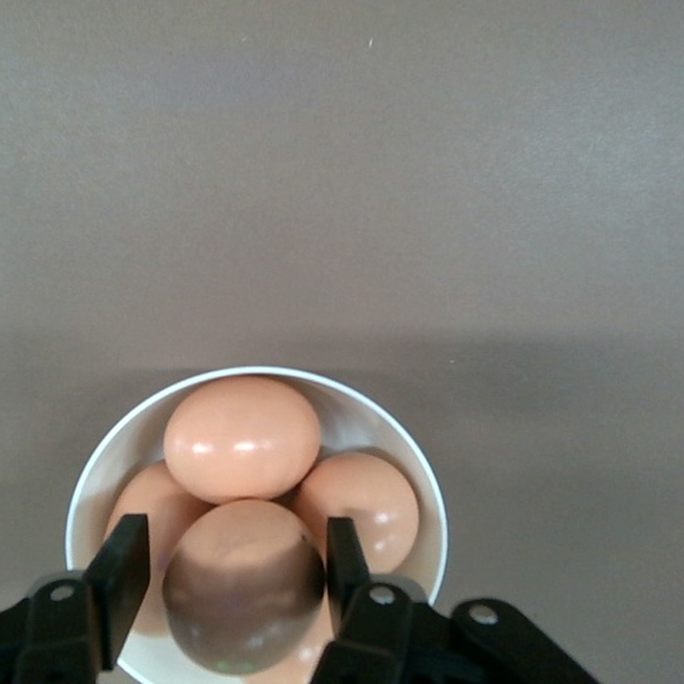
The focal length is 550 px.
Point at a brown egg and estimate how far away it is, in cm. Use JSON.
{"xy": [245, 580], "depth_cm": 13.8}
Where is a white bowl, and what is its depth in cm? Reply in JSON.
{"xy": [355, 423], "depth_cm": 18.8}
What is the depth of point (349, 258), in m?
0.202
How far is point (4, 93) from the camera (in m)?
0.188
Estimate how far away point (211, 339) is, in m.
0.205
